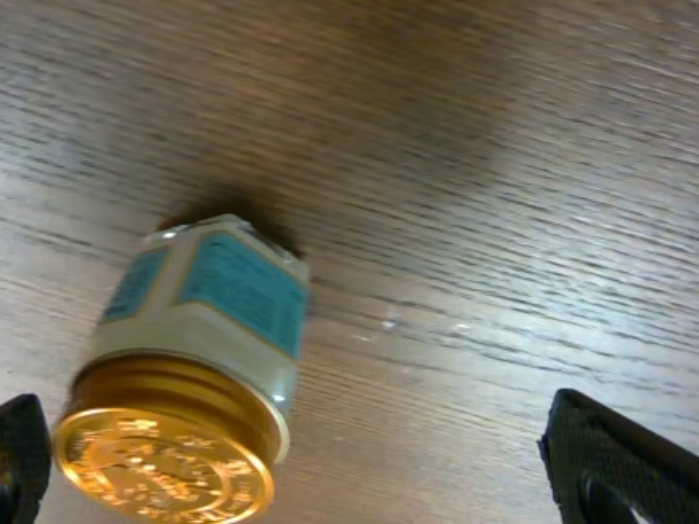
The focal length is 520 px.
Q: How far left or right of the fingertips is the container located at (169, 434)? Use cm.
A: Left: 2.0 centimeters.
